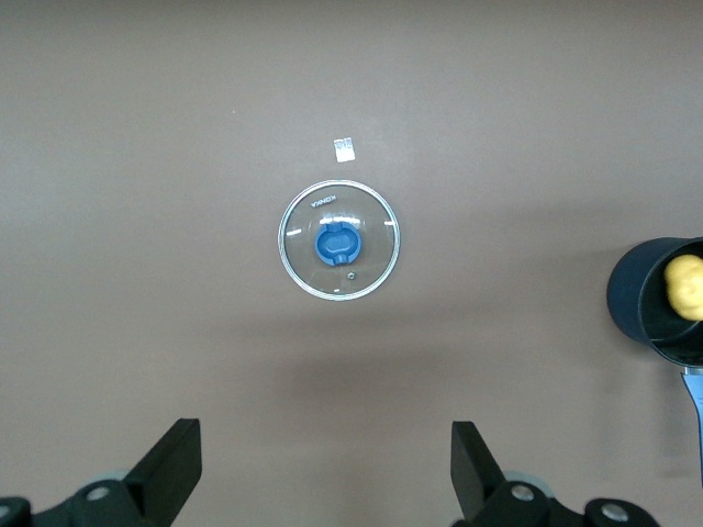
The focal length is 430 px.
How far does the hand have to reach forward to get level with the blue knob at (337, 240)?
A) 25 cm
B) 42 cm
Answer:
B
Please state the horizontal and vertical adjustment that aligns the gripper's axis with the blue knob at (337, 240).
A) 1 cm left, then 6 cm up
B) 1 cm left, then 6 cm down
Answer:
A
